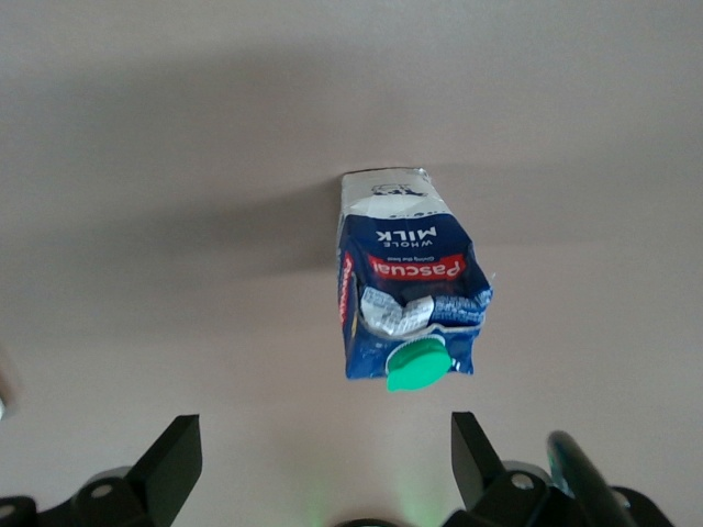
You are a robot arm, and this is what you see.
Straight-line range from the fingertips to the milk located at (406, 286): 73 millimetres.
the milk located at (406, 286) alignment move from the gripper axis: Right 36 millimetres / up 45 millimetres.
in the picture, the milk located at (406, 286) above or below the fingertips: Above.
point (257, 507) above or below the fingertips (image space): Below.
